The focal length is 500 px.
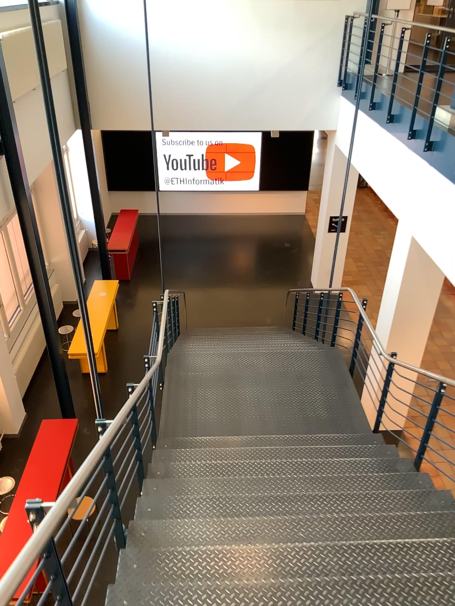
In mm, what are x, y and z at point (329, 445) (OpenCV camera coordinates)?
(921, 1331, 4512)

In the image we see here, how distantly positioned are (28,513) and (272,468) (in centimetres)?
272

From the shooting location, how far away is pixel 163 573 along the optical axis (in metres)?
2.58

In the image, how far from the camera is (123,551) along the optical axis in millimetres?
2717

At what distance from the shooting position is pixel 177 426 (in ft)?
16.3

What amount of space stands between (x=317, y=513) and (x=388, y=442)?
174 centimetres

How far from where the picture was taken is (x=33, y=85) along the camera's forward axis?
1839 mm

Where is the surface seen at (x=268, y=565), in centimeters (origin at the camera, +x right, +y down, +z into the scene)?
(21, 139, 259)

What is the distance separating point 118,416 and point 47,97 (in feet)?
4.85

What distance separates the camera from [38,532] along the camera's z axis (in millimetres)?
1274

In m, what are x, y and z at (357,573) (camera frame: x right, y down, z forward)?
(0.66, 1.39, 2.53)

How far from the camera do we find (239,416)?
196 inches

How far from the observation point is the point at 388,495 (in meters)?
3.49

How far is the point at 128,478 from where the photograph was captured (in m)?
3.31

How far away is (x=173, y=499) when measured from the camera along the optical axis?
11.1 feet
